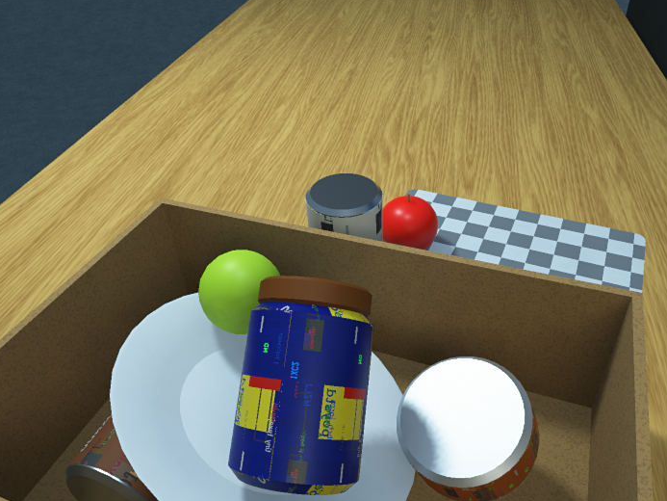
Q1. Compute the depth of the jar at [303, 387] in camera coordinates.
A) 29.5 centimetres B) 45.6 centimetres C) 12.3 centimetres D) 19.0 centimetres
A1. A) 29.5 centimetres

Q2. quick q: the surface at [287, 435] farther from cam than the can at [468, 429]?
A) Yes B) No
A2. B) No

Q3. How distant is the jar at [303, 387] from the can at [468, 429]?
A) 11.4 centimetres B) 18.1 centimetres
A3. A) 11.4 centimetres

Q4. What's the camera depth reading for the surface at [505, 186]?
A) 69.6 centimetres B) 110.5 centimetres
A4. A) 69.6 centimetres

